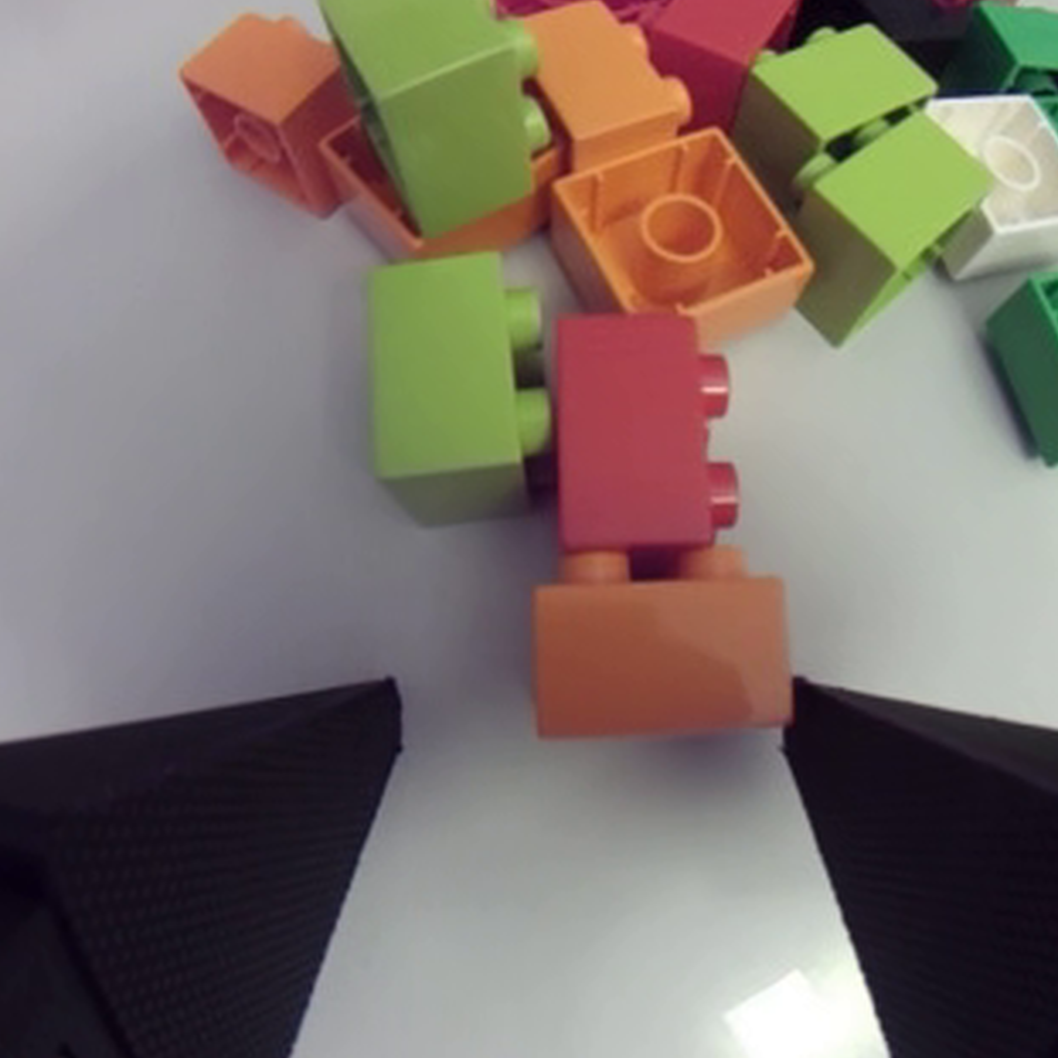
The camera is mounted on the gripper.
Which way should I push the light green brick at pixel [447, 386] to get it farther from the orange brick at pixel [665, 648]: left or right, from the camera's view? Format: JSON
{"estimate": "left"}
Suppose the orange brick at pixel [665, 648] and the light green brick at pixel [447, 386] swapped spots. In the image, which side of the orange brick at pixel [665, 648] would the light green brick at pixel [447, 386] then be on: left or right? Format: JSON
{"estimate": "right"}
